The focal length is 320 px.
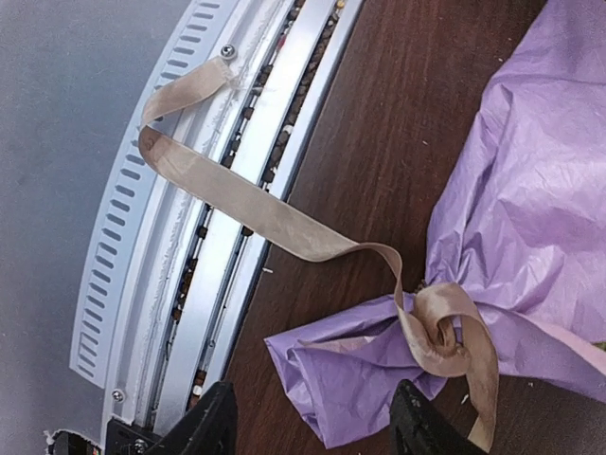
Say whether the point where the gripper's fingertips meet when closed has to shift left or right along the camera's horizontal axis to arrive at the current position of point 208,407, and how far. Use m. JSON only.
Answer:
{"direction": "left", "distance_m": 0.028}

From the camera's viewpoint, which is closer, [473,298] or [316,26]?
[473,298]

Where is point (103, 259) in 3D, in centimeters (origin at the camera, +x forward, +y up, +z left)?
(20.4, -2.5, 15.1)

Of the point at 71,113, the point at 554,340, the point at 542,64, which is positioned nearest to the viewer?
the point at 554,340

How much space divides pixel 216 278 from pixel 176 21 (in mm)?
199

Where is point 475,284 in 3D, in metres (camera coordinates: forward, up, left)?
(0.169, -0.035, -0.099)

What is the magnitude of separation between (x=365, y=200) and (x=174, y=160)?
0.13 meters

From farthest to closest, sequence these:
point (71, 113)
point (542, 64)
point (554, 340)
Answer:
1. point (71, 113)
2. point (542, 64)
3. point (554, 340)

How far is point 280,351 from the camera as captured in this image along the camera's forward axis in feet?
0.55

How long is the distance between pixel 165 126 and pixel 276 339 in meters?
0.16

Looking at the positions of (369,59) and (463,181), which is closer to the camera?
(463,181)

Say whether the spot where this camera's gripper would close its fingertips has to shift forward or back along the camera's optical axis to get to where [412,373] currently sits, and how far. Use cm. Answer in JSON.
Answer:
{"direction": "forward", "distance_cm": 7.0}

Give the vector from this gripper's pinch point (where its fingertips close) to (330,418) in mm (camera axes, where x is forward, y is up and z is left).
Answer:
(48, -41, -10)

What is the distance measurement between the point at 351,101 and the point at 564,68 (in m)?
0.17

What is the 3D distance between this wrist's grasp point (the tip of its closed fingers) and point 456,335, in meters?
0.10

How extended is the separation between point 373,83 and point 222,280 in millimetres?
170

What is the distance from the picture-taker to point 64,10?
20.1 centimetres

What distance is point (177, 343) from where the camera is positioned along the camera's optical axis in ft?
0.68

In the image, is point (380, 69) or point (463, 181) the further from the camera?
point (380, 69)

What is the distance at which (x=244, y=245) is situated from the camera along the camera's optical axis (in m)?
0.21

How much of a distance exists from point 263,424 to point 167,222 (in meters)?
0.16

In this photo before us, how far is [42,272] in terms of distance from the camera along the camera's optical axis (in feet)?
0.67

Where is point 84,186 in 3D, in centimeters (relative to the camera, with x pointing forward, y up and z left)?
(20.3, 3.0, 17.0)

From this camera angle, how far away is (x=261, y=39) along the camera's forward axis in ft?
0.67

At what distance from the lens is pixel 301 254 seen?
0.20m

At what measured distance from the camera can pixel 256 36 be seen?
0.667 feet

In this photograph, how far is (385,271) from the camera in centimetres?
20.7
